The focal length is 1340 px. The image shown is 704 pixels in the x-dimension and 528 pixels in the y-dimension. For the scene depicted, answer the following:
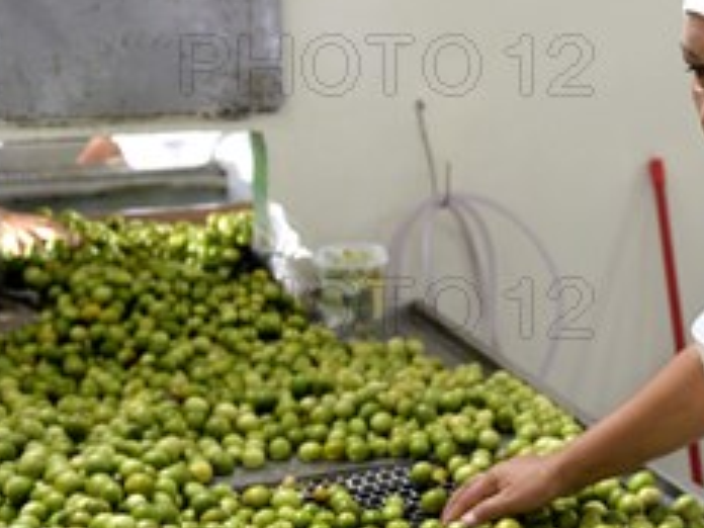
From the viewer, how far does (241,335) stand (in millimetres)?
3238

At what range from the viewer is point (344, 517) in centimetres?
227

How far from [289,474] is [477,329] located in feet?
5.37

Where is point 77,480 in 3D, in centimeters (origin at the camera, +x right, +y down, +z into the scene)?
(-49, 39, 243)

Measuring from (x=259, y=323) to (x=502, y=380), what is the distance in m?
0.67

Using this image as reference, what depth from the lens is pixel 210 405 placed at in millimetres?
2854

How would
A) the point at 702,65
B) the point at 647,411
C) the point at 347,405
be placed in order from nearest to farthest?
the point at 702,65
the point at 647,411
the point at 347,405

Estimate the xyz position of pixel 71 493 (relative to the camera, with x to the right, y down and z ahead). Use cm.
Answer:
(-50, 41, 242)

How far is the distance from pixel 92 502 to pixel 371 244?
65.9 inches

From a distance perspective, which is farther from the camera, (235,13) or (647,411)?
(235,13)

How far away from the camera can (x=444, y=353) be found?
3.38 meters

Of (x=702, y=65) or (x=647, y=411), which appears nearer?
(x=702, y=65)

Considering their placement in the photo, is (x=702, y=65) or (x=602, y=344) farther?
(x=602, y=344)

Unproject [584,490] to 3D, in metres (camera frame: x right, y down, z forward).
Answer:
(0.41, 0.40, 2.34)

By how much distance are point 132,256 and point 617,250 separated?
1.55 meters

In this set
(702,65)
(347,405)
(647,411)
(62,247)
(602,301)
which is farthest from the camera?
(602,301)

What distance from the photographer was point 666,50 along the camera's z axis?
13.6 feet

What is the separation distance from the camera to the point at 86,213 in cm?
370

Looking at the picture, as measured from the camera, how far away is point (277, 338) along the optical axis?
330 cm

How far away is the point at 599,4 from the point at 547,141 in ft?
1.42

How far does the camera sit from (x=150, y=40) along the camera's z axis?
362cm

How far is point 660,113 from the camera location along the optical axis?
13.7ft

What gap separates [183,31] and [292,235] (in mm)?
618
